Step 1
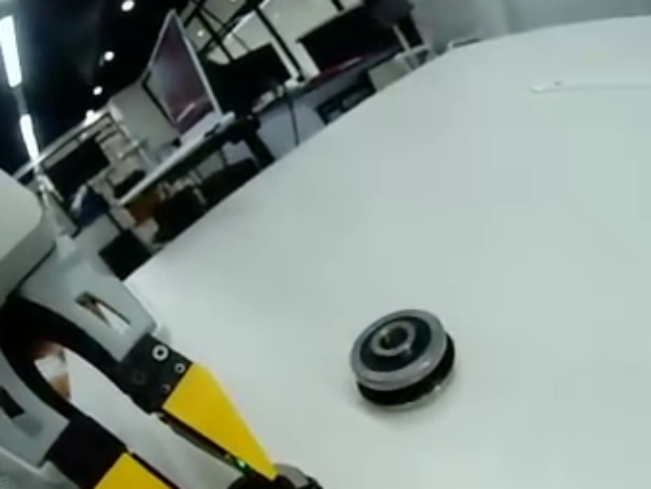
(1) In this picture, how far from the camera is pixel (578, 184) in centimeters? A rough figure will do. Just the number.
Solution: 23
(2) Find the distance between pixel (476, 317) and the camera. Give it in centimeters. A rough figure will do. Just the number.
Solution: 18
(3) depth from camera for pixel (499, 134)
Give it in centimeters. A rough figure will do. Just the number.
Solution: 35
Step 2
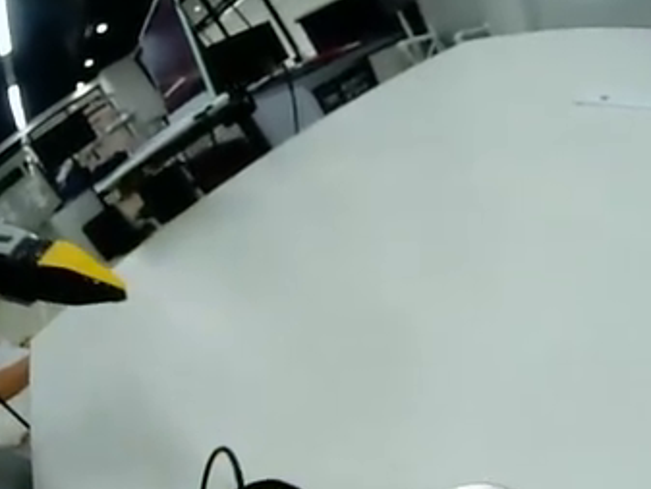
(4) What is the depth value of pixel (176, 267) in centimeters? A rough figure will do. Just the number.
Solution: 38
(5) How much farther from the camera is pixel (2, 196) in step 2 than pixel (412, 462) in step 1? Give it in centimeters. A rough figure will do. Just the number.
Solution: 299
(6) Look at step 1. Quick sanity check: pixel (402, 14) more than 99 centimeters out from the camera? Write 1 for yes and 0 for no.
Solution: 1
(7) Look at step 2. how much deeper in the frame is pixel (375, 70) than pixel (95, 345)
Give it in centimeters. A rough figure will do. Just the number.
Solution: 161
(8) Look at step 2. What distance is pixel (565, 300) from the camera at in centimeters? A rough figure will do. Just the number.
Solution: 17
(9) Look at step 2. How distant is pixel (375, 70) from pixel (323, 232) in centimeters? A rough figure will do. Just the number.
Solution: 186
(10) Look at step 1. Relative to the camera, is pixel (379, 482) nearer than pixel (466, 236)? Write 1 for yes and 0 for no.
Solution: 1
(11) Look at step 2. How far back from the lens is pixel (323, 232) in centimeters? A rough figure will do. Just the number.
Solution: 32
